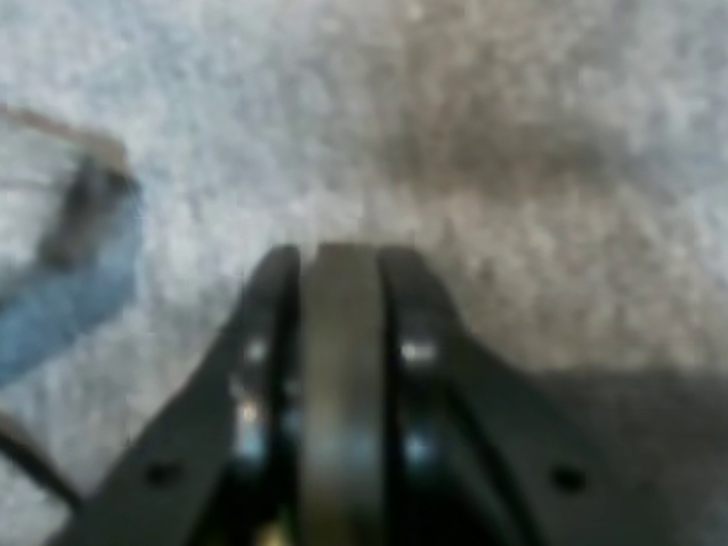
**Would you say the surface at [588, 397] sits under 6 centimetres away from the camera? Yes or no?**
no

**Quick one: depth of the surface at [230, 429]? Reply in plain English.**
From the lens, the surface at [230, 429] is about 8.8 centimetres away.

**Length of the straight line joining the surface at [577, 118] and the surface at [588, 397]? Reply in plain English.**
From the surface at [577, 118] to the surface at [588, 397] it is 3.2 centimetres.

